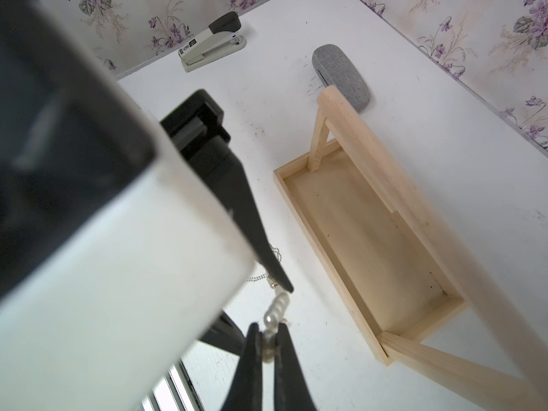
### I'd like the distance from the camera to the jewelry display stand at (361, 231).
Close to 39.5 cm.

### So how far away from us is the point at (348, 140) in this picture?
Depth: 17.6 cm.

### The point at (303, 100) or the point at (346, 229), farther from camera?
The more distant is the point at (303, 100).

